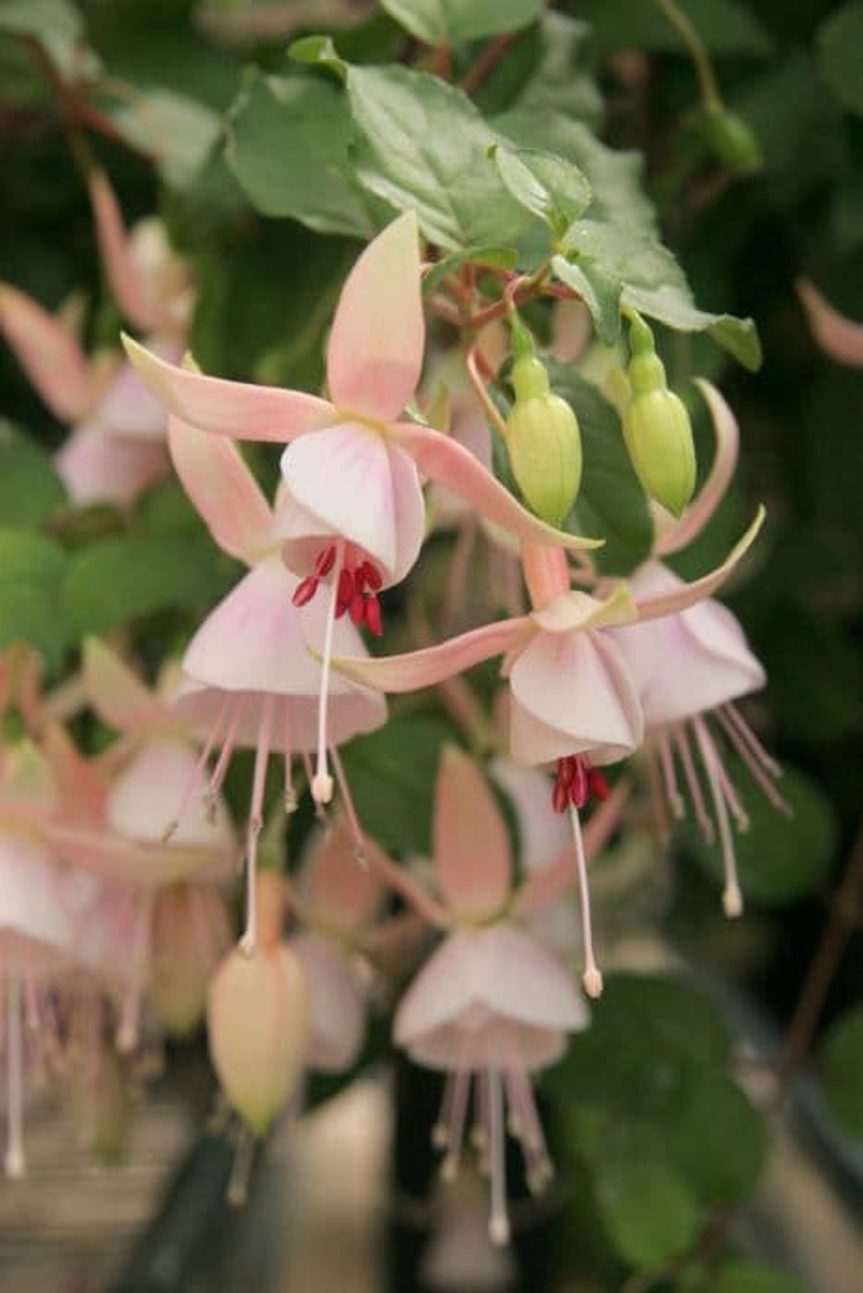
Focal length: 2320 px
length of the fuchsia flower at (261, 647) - 7 cm.
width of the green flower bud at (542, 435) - 1 cm.
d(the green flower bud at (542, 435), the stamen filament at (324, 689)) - 4 cm.
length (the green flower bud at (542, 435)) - 3 cm.
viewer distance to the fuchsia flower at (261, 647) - 32 cm.
